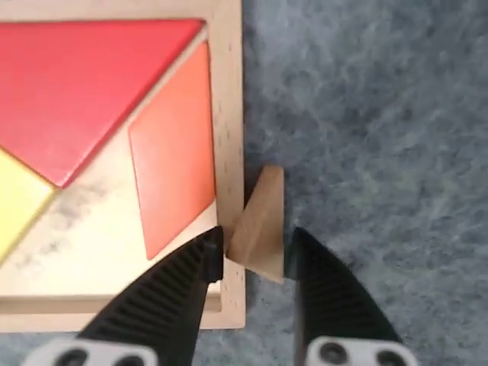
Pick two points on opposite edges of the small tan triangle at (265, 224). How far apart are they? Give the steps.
True size ≈ 1.6 cm
Edge pixels: (237, 224), (283, 224)
Size in the image = 283 - 237 = 46 px
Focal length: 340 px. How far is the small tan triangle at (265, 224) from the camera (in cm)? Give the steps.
Distance = focal length × true size / size in the image = 340 × 1.6 / 46 = 11.8 cm
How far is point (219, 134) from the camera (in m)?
0.105
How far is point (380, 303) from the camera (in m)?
0.139
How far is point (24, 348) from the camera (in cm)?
15.1
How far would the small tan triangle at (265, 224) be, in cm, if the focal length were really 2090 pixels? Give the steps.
Distance = focal length × true size / size in the image = 2090 × 1.6 / 46 = 72.7 cm
